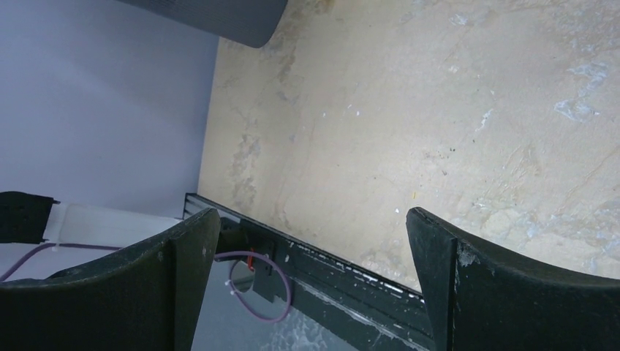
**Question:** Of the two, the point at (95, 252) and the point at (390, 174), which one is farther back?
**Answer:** point at (95, 252)

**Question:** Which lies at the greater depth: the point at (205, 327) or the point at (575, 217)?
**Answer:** point at (205, 327)

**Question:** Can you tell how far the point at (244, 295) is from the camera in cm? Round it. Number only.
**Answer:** 66

